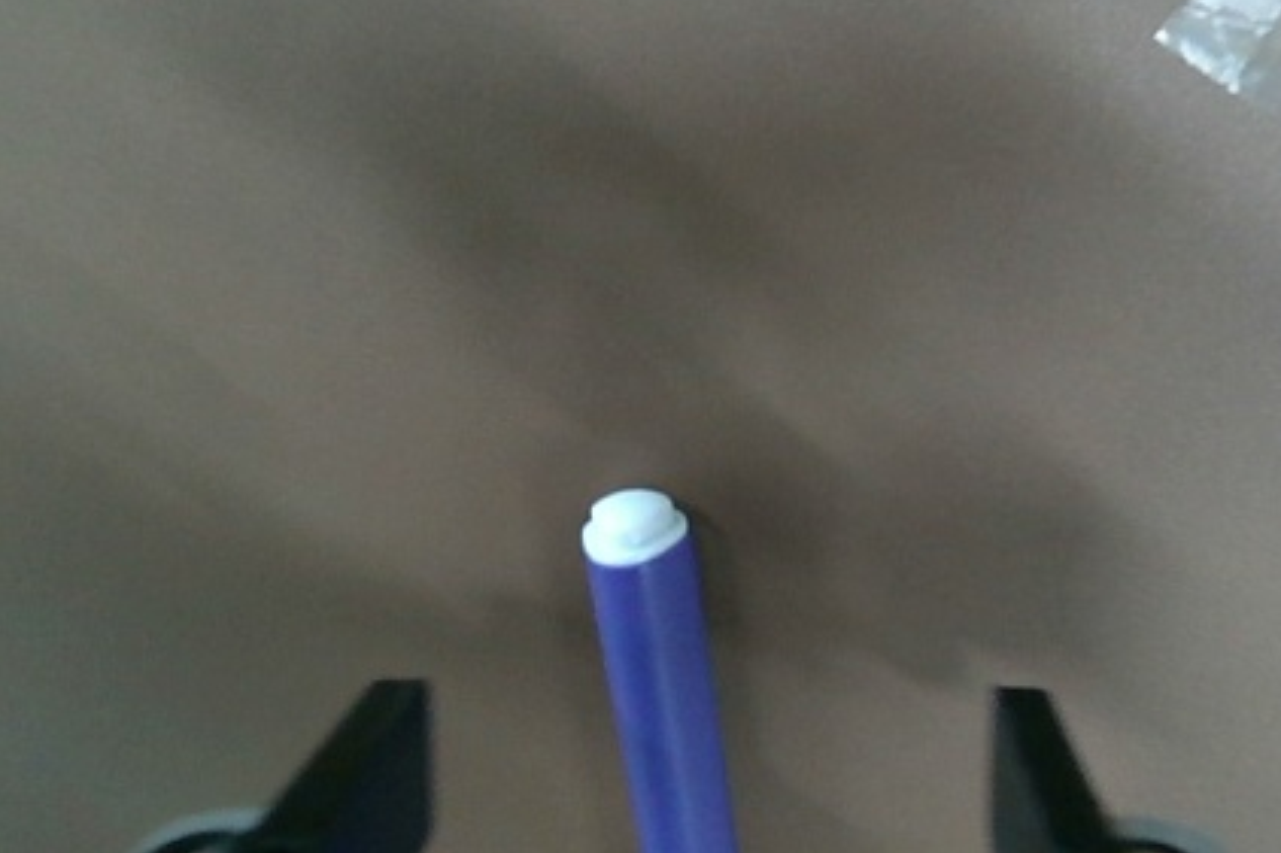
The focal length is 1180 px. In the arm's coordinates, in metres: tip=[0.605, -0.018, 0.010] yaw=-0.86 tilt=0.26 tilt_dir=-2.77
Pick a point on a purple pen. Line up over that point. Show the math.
Purple pen: pixel (642, 563)
Spot straight below the gripper: (711, 721)
Error right in the image: about -0.007 m
Error up in the image: about 0.029 m
Image right, in the arm's axes = (cos(yaw), sin(yaw)) = (cos(-0.86), sin(-0.86)) = (0.652, -0.758)
Image up, in the arm's axes = (-sin(yaw), cos(yaw)) = (0.758, 0.652)
Move = error right * image right + error up * image up = -0.007 * (0.652, -0.758) + 0.029 * (0.758, 0.652) = (0.017, 0.024) m
New position = tip + move = (0.605, -0.018) + (0.017, 0.024) = (0.622, 0.006) m
Length of the move = sqrt(0.017^2 + 0.024^2) = 0.029 m
Lined up before moving (within 0.02 m)? 0.029 >= 0.02, so no
